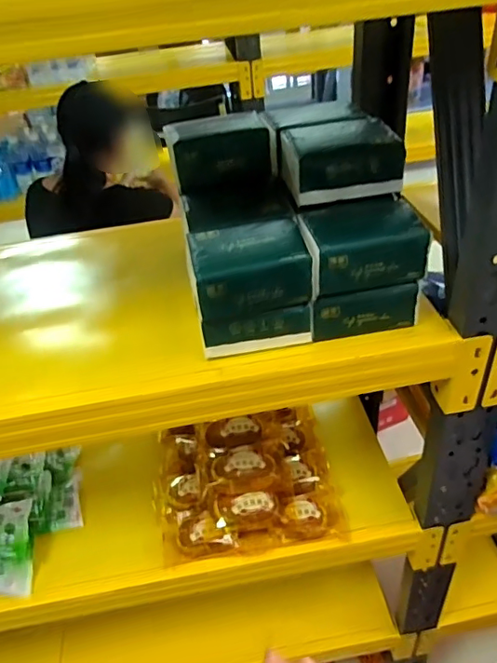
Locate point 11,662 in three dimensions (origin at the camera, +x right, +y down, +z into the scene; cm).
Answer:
(-45.2, 63.1, 101.0)

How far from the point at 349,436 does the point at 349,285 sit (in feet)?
1.582

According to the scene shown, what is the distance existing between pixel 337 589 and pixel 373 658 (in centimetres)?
26.9

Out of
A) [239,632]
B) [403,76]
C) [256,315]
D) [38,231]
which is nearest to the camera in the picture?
[256,315]

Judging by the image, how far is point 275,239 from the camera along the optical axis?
20.91 inches

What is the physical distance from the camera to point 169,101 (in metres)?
2.519

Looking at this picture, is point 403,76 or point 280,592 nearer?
point 403,76

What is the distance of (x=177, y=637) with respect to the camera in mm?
1152

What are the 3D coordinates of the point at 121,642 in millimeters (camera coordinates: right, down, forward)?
(-266, 650, 1109)

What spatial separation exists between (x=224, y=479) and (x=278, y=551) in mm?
142

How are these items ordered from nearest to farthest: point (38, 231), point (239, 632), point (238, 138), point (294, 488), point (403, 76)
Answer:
point (238, 138) < point (403, 76) < point (294, 488) < point (239, 632) < point (38, 231)

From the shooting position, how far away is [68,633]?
106.2 cm

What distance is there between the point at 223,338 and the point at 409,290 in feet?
0.671

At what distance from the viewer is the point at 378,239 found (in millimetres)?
524

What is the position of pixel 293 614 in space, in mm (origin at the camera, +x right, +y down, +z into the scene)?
(103, 643, 1205)

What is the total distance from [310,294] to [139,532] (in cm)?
54.0

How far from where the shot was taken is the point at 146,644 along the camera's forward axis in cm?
112.9

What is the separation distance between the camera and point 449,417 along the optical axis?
25.86 inches

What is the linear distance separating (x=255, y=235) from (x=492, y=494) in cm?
53.5

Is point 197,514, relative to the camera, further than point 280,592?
No

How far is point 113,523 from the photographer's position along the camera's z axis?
0.861 meters

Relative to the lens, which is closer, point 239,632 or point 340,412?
point 340,412

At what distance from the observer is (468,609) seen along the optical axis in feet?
3.421
